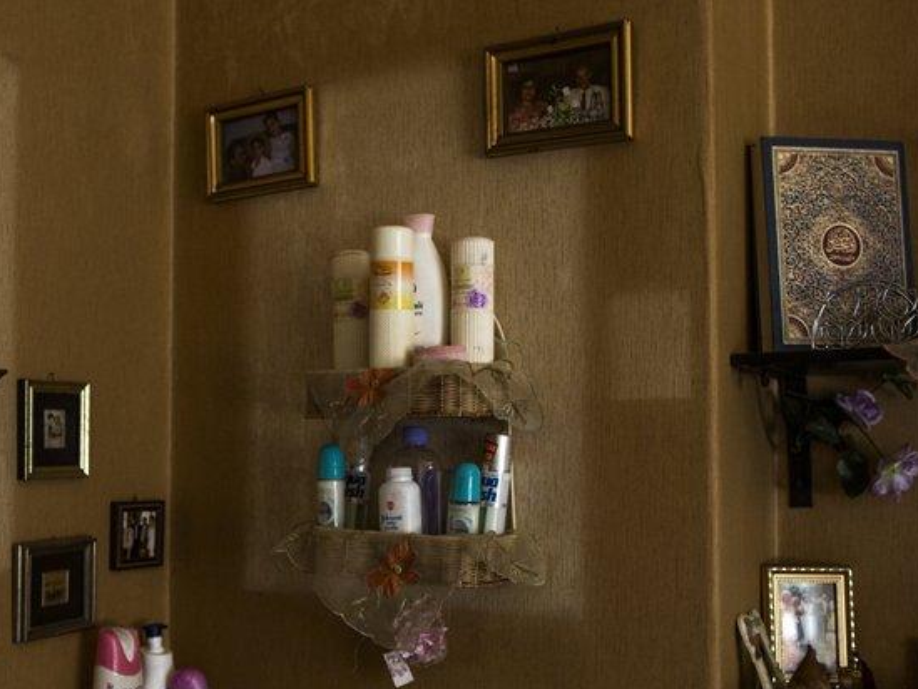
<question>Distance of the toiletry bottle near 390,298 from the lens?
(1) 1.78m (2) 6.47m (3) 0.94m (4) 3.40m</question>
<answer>1</answer>
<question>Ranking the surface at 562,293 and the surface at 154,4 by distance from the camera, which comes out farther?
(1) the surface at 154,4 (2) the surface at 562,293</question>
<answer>1</answer>
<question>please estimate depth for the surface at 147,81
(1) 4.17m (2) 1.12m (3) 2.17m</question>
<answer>3</answer>
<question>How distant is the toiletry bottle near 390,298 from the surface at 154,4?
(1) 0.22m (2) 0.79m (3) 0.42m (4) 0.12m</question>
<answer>2</answer>
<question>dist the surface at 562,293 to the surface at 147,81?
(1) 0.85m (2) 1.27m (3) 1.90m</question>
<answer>1</answer>
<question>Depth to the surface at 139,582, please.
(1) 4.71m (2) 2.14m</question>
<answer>2</answer>
